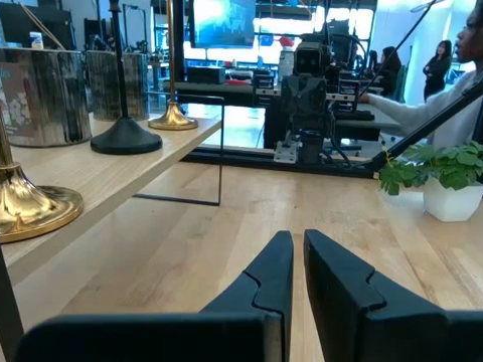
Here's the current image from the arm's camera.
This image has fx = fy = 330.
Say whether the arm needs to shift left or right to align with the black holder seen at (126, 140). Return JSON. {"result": "left"}
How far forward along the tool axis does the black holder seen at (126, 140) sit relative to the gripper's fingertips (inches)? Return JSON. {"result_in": 8.3}
